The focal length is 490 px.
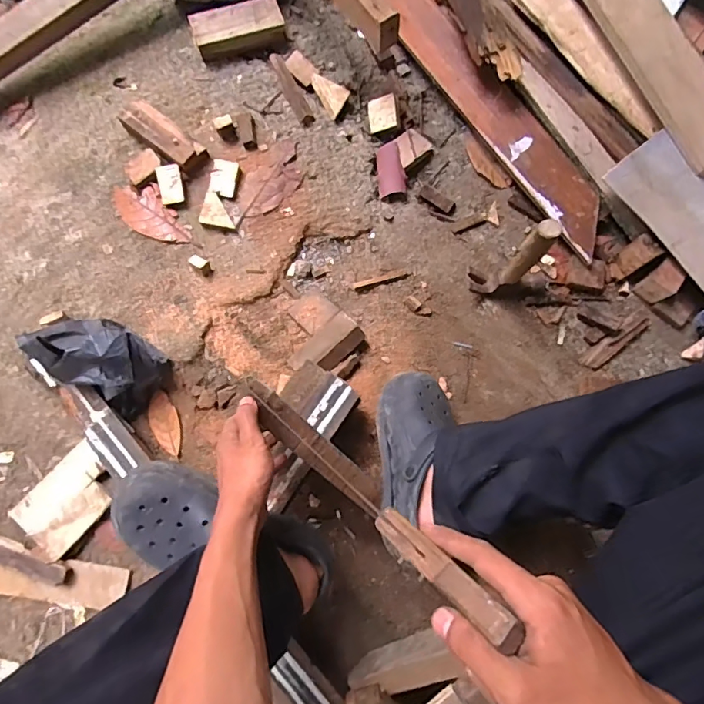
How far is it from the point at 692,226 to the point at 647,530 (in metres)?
0.570

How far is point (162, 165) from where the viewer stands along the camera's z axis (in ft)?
2.634

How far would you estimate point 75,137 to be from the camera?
83.8 centimetres

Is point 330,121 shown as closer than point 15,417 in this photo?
No

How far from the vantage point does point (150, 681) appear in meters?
0.344

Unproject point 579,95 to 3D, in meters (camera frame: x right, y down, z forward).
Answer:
(0.365, -0.410, 0.781)

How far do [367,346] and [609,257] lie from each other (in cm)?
41.8

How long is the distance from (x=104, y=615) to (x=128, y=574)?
1.158 ft

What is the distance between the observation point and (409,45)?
83.1 cm

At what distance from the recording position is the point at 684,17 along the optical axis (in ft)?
2.770

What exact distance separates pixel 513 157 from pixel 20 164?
82.8 cm

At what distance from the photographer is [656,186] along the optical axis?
2.436ft

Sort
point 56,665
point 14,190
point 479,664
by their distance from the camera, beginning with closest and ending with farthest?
point 479,664 < point 56,665 < point 14,190

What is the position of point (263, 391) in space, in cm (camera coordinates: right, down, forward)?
(-9.8, 4.4, 53.8)

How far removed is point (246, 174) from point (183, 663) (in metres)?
0.715

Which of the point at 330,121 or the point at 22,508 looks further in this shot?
the point at 330,121

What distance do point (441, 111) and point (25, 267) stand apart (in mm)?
750

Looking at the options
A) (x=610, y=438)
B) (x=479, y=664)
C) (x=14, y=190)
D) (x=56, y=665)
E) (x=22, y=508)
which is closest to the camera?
(x=479, y=664)

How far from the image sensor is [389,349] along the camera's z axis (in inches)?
30.87

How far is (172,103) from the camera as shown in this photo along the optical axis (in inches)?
33.54

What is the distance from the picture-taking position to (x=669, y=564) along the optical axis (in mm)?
355

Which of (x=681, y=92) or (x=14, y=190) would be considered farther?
(x=14, y=190)

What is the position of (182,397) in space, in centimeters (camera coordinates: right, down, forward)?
(-26.7, 7.1, 77.0)
